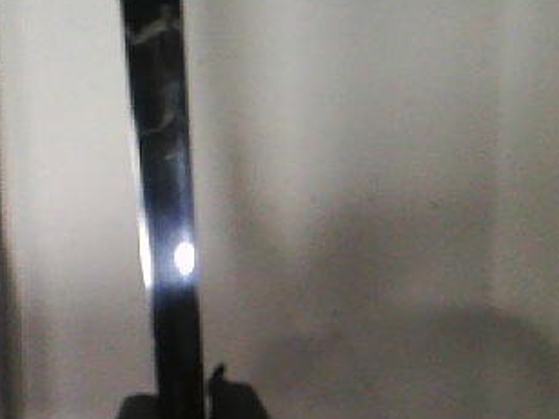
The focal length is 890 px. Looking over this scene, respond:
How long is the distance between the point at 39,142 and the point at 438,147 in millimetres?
58

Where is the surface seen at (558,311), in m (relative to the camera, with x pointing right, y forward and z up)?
(0.039, 0.132, -0.014)

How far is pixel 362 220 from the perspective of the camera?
13.2 cm

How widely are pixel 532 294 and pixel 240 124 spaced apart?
4.8 cm

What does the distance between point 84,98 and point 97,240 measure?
0.021m

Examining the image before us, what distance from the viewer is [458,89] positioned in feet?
0.422

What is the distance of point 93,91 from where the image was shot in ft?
0.428

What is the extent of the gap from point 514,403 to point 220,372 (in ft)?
0.139

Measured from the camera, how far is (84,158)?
13.2 cm

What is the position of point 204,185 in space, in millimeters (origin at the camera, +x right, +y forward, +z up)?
(-11, 132, 4)

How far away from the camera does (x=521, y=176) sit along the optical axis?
0.424ft

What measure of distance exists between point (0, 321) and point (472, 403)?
0.236 ft

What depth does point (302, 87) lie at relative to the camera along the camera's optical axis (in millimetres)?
130

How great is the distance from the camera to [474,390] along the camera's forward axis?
0.439ft

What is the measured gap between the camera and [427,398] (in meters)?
0.134

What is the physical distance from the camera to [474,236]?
5.16 inches

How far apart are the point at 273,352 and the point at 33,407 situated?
0.127 feet

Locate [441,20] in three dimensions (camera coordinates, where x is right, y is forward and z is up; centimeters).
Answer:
(2.2, 12.8, 2.6)
